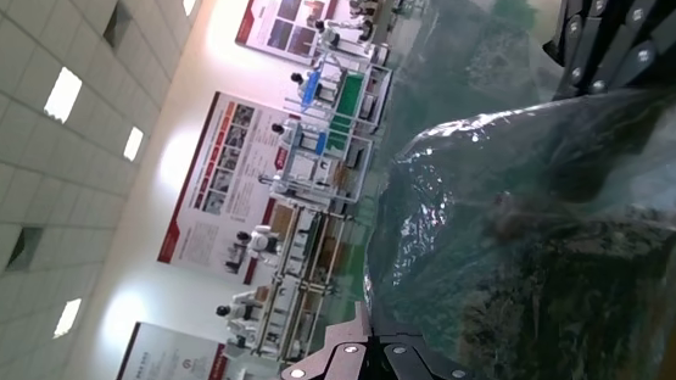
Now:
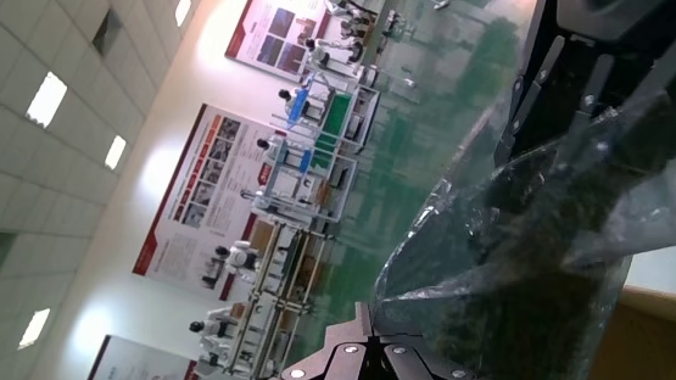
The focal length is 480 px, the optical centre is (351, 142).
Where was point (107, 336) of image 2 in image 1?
[137, 323]
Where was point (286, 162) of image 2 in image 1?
[302, 145]
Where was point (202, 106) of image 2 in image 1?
[216, 94]
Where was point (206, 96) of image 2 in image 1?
[219, 84]
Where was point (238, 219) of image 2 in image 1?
[257, 204]
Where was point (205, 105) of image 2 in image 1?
[218, 93]
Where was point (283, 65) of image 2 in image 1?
[293, 48]
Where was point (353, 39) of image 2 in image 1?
[363, 18]
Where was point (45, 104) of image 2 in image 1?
[62, 99]
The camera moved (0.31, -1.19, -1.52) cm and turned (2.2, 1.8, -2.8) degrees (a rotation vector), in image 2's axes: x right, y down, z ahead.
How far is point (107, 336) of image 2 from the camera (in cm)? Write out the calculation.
In image 1: (137, 323)
Lens distortion: small
With the camera's turn undone = (137, 323) rotated by (-2.2, -1.8, 2.8) degrees = (106, 336)
Parallax in x = 106 − 107 = -1 px, too small to triangulate
Depth by eye ≈ 723.5 cm
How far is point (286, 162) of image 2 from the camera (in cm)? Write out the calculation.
In image 1: (302, 145)
Lens distortion: small
With the camera's turn undone = (302, 145) rotated by (-2.2, -1.8, 2.8) degrees = (286, 161)
Parallax in y = 161 − 162 = -1 px, too small to triangulate
Depth by eye ≈ 661.4 cm
